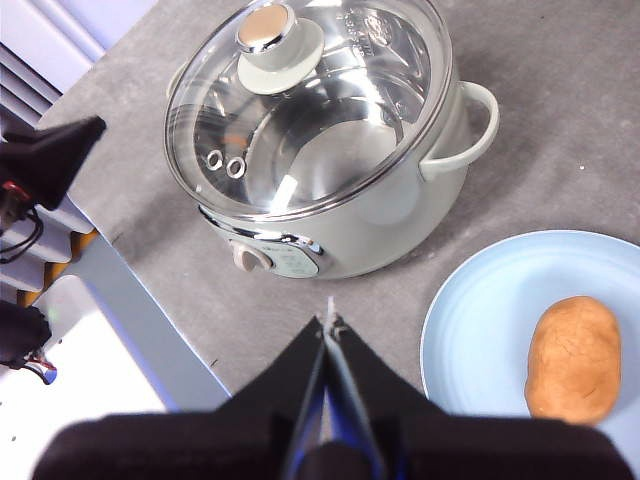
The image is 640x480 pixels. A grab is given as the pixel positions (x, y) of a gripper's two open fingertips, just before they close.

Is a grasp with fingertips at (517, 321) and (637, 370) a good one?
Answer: Yes

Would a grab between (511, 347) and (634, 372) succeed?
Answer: Yes

